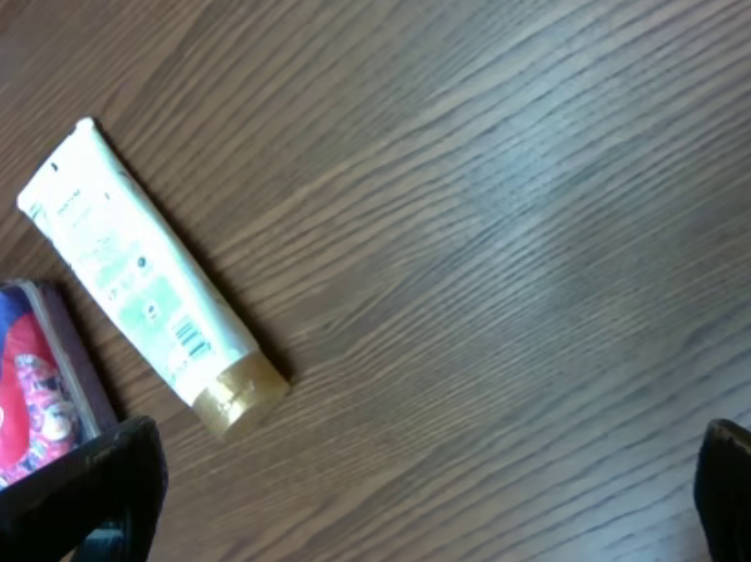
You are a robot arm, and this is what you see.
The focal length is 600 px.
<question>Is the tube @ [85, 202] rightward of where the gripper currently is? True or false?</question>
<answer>false</answer>
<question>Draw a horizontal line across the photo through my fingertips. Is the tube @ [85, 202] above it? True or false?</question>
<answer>true</answer>
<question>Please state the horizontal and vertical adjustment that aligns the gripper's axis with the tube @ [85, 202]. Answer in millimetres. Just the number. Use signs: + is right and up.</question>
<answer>[-208, -60]</answer>
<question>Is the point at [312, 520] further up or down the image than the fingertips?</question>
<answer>down</answer>
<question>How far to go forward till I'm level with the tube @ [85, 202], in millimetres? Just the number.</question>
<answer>259</answer>
